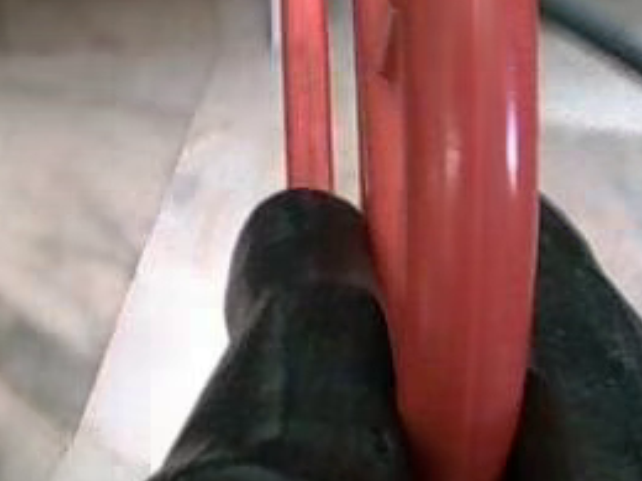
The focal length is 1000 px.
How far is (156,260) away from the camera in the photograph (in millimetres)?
978

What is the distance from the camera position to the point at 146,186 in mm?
1025

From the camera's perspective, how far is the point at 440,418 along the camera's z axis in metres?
0.062

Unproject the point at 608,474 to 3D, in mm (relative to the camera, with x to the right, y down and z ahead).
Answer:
(16, 13, 58)

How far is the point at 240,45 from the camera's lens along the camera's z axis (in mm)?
1125

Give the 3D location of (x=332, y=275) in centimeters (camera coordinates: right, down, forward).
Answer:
(0.1, 0.2, 7.2)

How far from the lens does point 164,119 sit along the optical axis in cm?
106.8

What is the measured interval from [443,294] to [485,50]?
1.5 cm

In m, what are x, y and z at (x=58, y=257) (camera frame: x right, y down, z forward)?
(-0.262, 0.016, 0.979)

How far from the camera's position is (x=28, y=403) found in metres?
0.900

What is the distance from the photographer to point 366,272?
7.3 centimetres

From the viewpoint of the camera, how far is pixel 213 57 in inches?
43.87

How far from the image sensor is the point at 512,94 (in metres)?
0.059
